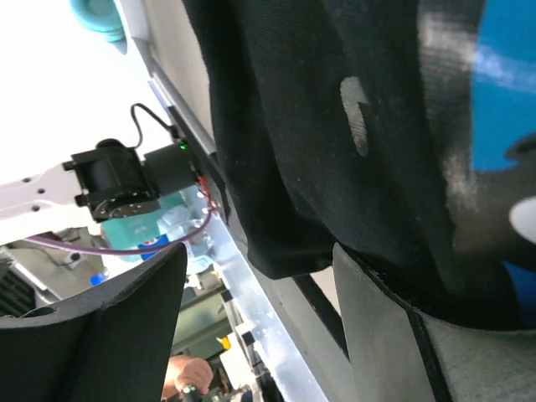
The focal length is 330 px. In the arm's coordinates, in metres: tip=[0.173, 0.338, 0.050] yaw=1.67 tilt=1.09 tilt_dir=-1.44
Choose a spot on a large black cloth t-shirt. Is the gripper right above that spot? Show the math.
Large black cloth t-shirt: pixel (341, 105)
Where the gripper would land: (307, 227)
Error right in the picture ≈ 0.010 m
Error up in the picture ≈ 0.075 m
Picture right, in the arm's axes = (cos(yaw), sin(yaw)) = (cos(1.67), sin(1.67)) = (-0.099, 0.995)
Picture up, in the arm's axes = (-sin(yaw), cos(yaw)) = (-0.995, -0.099)
Move = error right × picture right + error up × picture up = 0.010 × (-0.099, 0.995) + 0.075 × (-0.995, -0.099) = (-0.076, 0.003) m
Goal = tip + move = (0.173, 0.338) + (-0.076, 0.003) = (0.097, 0.341) m
Distance to move = √((-0.076)² + 0.003²) = 0.076 m
Lined up (within 0.02 m)? 0.076 ≥ 0.02, so no
